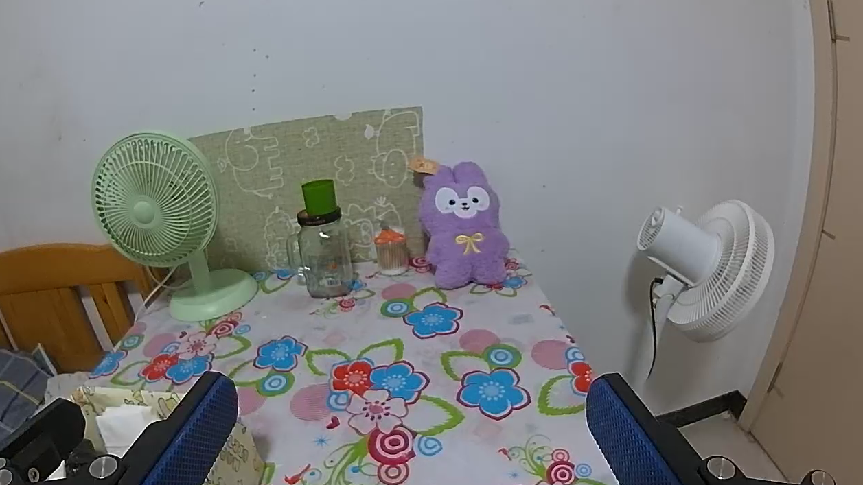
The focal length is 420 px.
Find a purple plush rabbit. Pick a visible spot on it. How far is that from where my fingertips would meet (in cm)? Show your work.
Where the fingertips would meet: pixel (413, 372), depth: about 12.9 cm
Purple plush rabbit: pixel (463, 225), depth: about 67.8 cm
Forward = object depth - fingertip depth = 67.8 - 12.9 = 54.9 cm
Right of the fingertips: about 8.4 cm
Down from the fingertips: about -8.6 cm
Distance = sqrt(forward^2 + right^2 + down^2) = sqrt(54.9^2 + 8.4^2 + (-8.6)^2) = 56.2 cm
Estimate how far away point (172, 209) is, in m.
0.535
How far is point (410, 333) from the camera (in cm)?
57.5
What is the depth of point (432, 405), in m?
0.440
